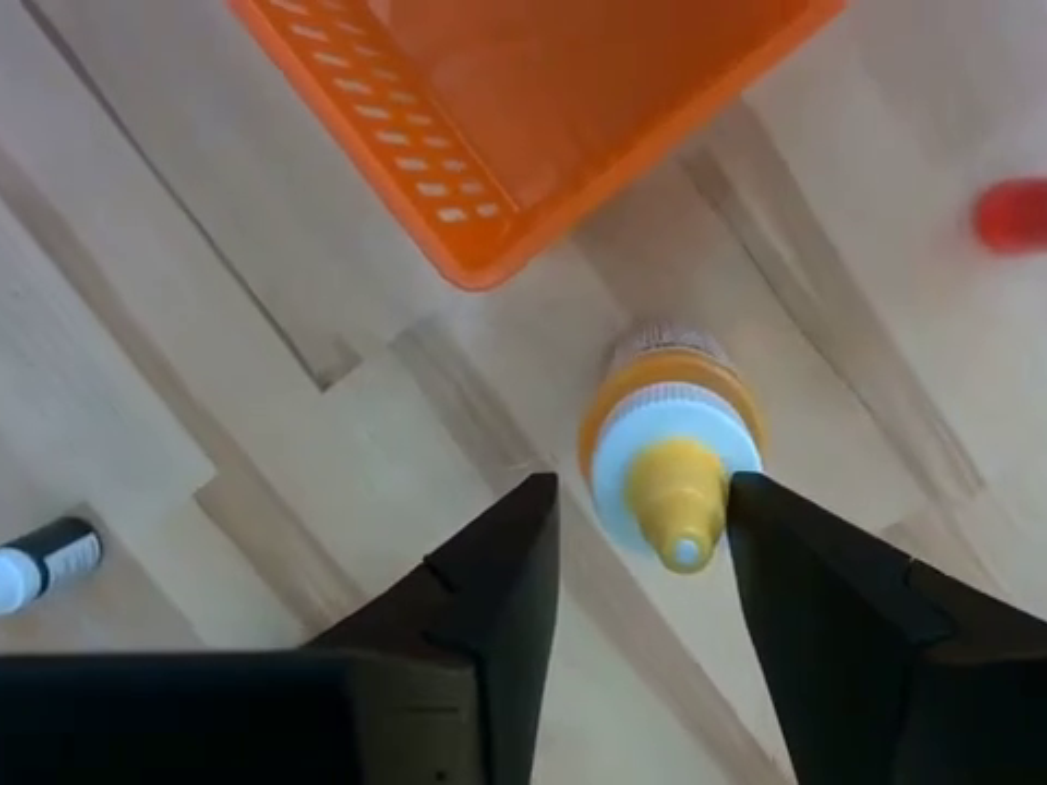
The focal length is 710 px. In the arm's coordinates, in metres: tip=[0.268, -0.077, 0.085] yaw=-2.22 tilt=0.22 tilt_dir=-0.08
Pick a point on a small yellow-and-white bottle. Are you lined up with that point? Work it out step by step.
Small yellow-and-white bottle: at (672, 424)
Going straight down, the gripper lands at: (664, 512)
Gap right in the picture ≈ 0.001 m
Gap up in the picture ≈ 0.012 m
Picture right, in the arm's axes = (cos(yaw), sin(yaw)) = (cos(-2.22), sin(-2.22)) = (-0.605, -0.797)
Picture up, in the arm's axes = (-sin(yaw), cos(yaw)) = (0.797, -0.605)
Move = gap right × picture right + gap up × picture up = 0.001 × (-0.605, -0.797) + 0.012 × (0.797, -0.605) = (0.009, -0.008) m
Target = tip + move = (0.268, -0.077) + (0.009, -0.008) = (0.277, -0.085) m
Distance to move = √(0.009² + (-0.008)²) = 0.012 m
Lined up (within 0.02 m)? 0.012 < 0.02, so yes
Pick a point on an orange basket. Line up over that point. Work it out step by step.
Orange basket: at (502, 105)
Going straight down, the gripper lands at: (664, 512)
Gap right in the picture ≈ -0.048 m
Gap up in the picture ≈ 0.080 m
Picture right, in the arm's axes = (cos(yaw), sin(yaw)) = (cos(-2.22), sin(-2.22)) = (-0.605, -0.797)
Picture up, in the arm's axes = (-sin(yaw), cos(yaw)) = (0.797, -0.605)
Move = gap right × picture right + gap up × picture up = -0.048 × (-0.605, -0.797) + 0.080 × (0.797, -0.605) = (0.093, -0.010) m
Target = tip + move = (0.268, -0.077) + (0.093, -0.010) = (0.361, -0.087) m
Distance to move = √(0.093² + (-0.010)²) = 0.094 m
Lined up to begin with (within 0.02 m)? 0.094 ≥ 0.02, so no
